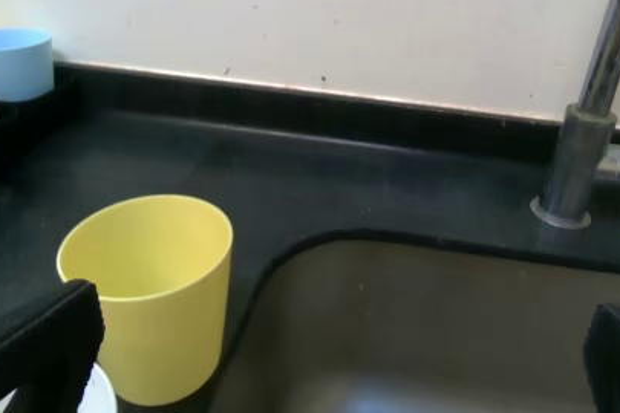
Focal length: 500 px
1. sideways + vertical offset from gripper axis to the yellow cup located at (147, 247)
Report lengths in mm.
It's 109 millimetres to the left and 105 millimetres down in the gripper's frame.
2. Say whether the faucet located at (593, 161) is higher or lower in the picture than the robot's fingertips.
In the picture, the faucet located at (593, 161) appears higher than the robot's fingertips.
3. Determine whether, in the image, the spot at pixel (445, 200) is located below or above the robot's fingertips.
The spot at pixel (445, 200) appears above the robot's fingertips in the image.
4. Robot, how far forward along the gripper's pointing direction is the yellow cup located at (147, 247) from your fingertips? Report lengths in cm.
13.7 centimetres or so.
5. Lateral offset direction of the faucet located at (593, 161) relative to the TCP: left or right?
Right, I think.
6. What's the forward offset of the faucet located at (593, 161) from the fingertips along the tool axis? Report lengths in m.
Roughly 0.261 metres ahead of the tips.
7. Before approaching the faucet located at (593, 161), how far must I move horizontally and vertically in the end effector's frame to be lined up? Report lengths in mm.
The in-plane displacement from the gripper axis to the faucet located at (593, 161) amounts to 186 millimetres to the right and 120 millimetres down.
